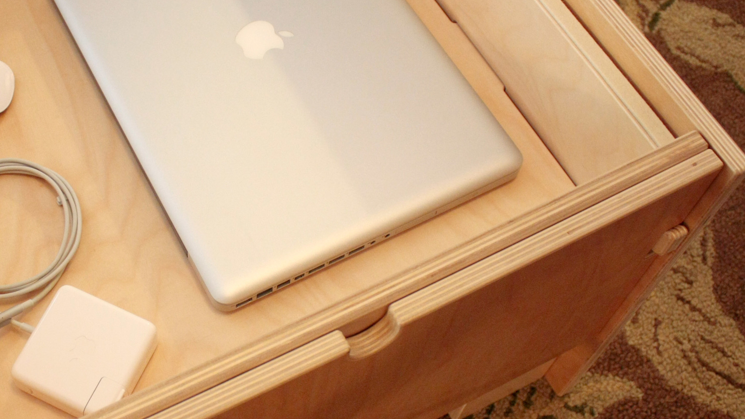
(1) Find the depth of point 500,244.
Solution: 91.0 cm
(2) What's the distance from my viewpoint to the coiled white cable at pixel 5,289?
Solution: 103.9 cm
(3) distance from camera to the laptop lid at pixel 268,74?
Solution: 108.9 cm
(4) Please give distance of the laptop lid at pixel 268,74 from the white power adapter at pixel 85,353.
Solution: 26.9 cm
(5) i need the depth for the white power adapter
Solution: 100.5 cm
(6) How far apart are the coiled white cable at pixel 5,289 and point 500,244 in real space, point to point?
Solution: 38.1 cm
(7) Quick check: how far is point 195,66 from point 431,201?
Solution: 21.9 cm
